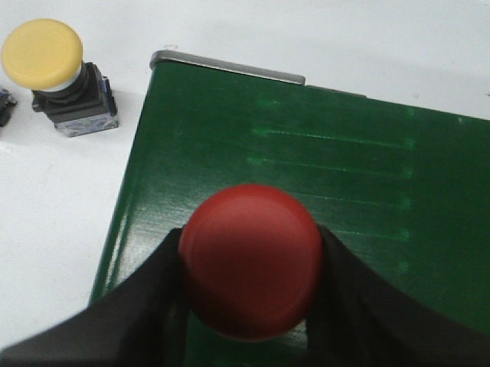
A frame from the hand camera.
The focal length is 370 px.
Is there more horizontal room between the yellow button @ 43,50 and the left edge of the photo than between it and the right edge?
=> no
In a right-to-left scan of the image, is the yellow button @ 43,50 met after or before the midpoint?
=> after
